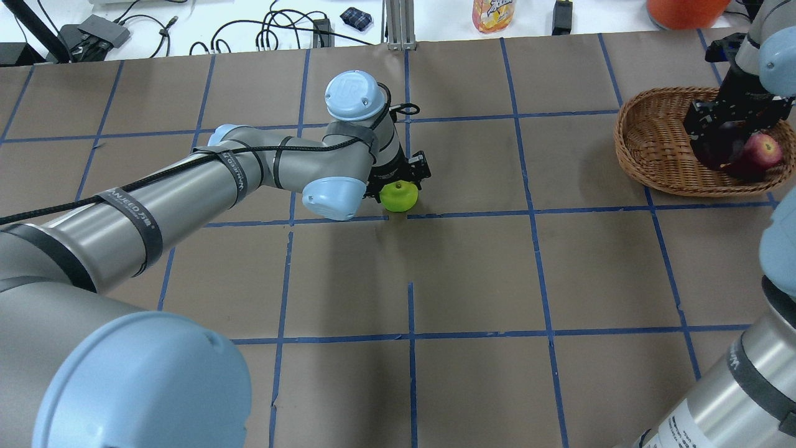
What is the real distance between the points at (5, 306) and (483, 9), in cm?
115.7
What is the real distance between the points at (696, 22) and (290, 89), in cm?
102.6
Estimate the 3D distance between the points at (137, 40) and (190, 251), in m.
0.77
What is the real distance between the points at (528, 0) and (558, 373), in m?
1.01
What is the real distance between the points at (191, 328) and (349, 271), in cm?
57.6
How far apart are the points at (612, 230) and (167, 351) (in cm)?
81.7
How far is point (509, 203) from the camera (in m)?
0.88
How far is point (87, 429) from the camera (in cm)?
20.7
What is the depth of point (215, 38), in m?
1.18
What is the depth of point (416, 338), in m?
0.78
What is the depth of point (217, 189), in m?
0.49
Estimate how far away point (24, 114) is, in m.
1.05
